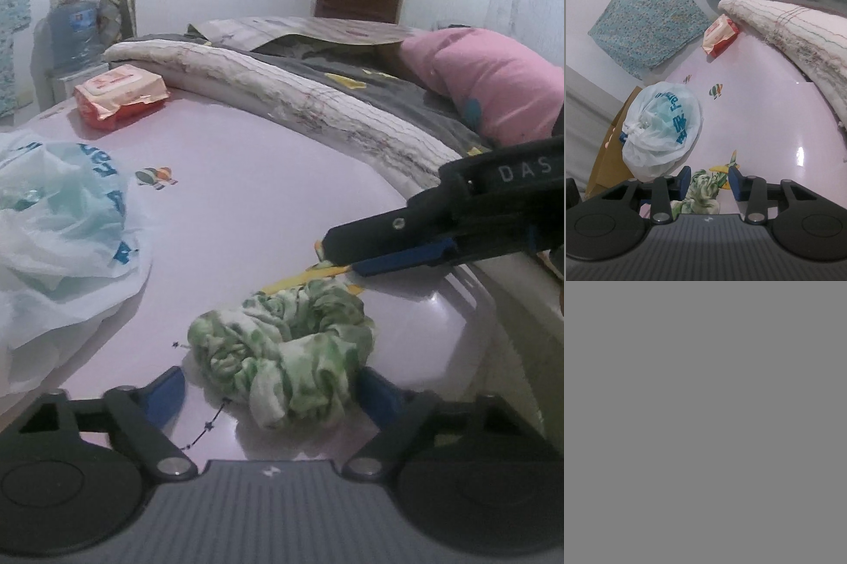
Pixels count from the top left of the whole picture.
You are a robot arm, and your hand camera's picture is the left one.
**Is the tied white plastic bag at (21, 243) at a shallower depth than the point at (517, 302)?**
Yes.

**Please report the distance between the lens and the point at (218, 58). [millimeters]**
I'd say 346 millimeters.

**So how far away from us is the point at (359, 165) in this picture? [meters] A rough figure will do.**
I'd estimate 0.28 meters.

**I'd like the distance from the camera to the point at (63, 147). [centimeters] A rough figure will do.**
16 centimeters from the camera.

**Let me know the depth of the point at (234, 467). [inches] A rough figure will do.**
The camera is 2 inches from the point at (234, 467).

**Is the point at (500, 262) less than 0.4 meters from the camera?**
Yes.

